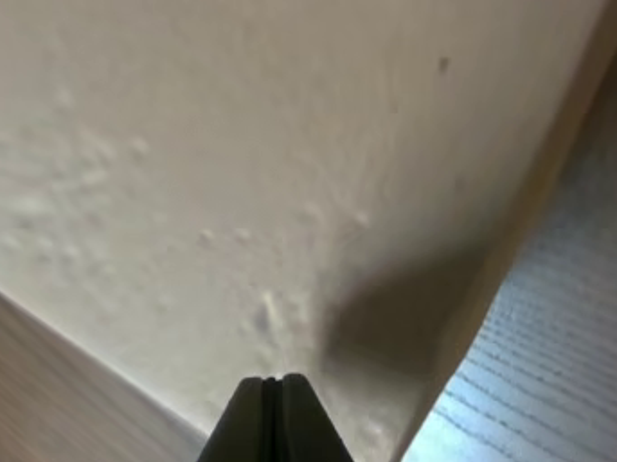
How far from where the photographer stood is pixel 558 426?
0.219 meters

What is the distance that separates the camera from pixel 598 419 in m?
0.212

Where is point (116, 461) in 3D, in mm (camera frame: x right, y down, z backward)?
(-110, 131, -332)

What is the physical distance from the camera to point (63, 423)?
0.346 m

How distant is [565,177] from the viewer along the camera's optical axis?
7.82 inches

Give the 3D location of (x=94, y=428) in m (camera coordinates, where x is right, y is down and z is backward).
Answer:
(-0.123, 0.114, -0.334)

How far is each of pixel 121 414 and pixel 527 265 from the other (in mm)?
230

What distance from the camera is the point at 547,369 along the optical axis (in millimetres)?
216

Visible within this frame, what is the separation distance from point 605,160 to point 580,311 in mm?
53

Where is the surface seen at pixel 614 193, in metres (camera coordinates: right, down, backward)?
(0.099, -0.012, -0.193)

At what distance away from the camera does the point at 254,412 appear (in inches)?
3.23

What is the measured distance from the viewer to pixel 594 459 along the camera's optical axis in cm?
21.6

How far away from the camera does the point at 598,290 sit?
0.202 meters

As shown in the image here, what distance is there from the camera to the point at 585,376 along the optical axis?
0.691 feet
